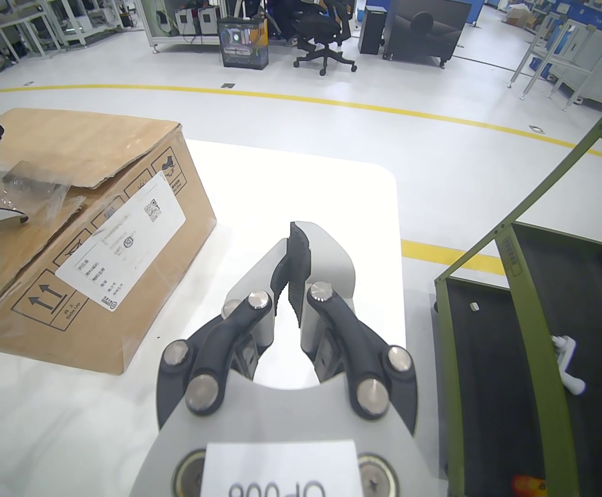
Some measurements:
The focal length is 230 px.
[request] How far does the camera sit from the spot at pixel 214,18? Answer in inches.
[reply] approximately 96.2 inches
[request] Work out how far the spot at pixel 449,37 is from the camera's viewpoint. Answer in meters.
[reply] approximately 2.210 meters
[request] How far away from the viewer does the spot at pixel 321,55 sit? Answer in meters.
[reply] approximately 2.307 meters
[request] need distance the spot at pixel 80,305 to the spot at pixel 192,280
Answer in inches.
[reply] approximately 5.4 inches
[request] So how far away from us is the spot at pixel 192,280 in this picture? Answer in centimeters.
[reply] approximately 31.1 centimeters
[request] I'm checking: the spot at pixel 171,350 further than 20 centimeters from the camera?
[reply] no
